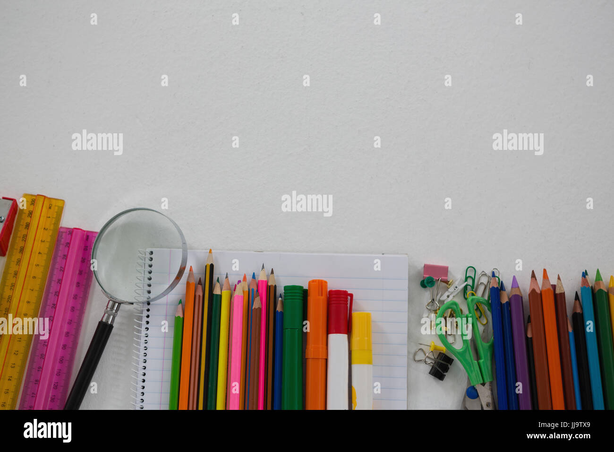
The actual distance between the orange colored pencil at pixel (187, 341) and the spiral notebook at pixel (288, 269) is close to 98 mm.
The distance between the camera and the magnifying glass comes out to 587 mm.
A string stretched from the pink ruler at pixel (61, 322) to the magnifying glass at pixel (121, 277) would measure 61 mm.
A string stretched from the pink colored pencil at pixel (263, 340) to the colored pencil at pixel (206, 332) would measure 46 mm.
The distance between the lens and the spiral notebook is 594 mm.
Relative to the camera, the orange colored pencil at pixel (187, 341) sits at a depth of 573 mm.
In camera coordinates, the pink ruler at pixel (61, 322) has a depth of 589 mm.
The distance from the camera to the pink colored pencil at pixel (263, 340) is 571 mm.
